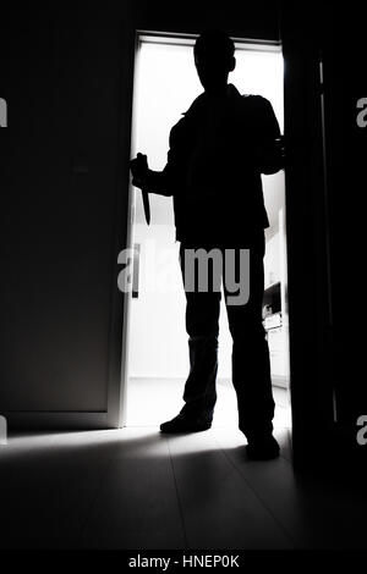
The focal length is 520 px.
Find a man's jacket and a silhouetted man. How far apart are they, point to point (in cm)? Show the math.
Man's jacket: at (220, 167), depth ≈ 214.8 cm
Silhouetted man: at (223, 225), depth ≈ 213.5 cm
Gap across the image ≈ 23.8 cm
Depth gap = 214.8 - 213.5 = 1.3 cm
Total distance = √(gap across the image² + depth gap²) = √(23.8² + 1.3²) = 23.8 cm
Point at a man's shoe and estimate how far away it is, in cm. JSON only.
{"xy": [184, 425], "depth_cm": 237.0}
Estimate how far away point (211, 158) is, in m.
2.163
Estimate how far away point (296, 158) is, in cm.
194.1
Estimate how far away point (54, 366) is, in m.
2.634
